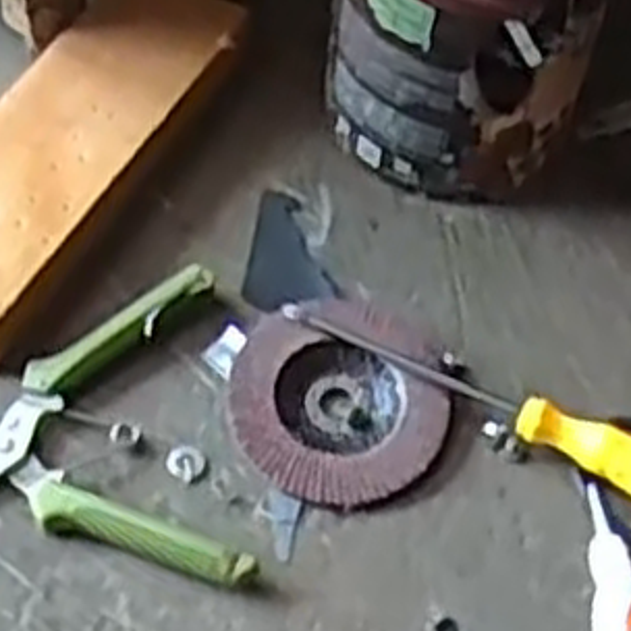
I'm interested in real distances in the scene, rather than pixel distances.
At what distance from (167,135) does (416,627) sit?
0.27 metres

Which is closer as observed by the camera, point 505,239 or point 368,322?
point 368,322

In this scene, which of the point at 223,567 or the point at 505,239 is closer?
the point at 223,567

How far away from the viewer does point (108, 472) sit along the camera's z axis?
0.63 meters

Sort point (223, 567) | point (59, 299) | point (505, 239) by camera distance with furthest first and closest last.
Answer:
point (505, 239) > point (59, 299) > point (223, 567)

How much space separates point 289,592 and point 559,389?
16.7 cm

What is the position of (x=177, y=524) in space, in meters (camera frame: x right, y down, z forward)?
(-0.058, 0.087, 0.609)

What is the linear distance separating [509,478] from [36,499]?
205 mm

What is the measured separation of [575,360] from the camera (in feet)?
2.26

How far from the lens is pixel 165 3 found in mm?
736

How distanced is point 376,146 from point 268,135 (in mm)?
75

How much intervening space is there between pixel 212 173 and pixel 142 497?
18.8 centimetres

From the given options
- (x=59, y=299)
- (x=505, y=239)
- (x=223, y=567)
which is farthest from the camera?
(x=505, y=239)

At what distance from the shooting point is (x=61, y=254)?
0.66 metres

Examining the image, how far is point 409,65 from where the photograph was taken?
0.65 meters

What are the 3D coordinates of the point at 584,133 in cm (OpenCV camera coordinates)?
(14.2, -9.6, 75.7)

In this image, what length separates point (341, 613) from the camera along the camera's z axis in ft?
1.98

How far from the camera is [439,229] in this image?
2.369 ft

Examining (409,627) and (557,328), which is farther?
(557,328)

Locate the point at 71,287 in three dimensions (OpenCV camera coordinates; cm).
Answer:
(-11.2, -1.3, 66.2)

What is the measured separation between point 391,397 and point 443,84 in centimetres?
14.5

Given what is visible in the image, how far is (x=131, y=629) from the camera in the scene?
0.59 meters

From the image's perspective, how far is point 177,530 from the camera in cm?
60.2
